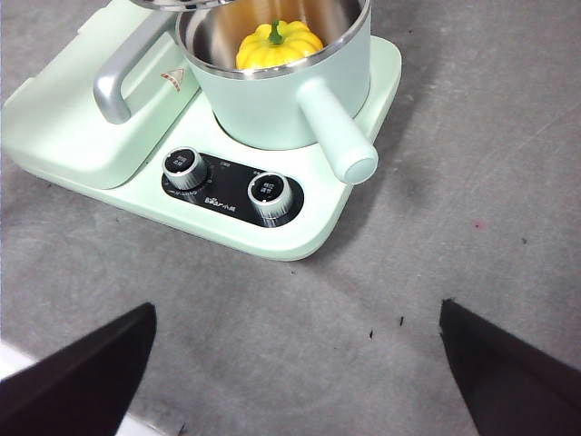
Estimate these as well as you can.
The yellow-orange pumpkin near (x=272, y=44), left of the hand or right of it? -> Left
How far is the yellow-orange pumpkin near (x=272, y=44) in front of your fingers, counting only the gripper's forward direction? Report lengths in centimetres. -> 29 centimetres
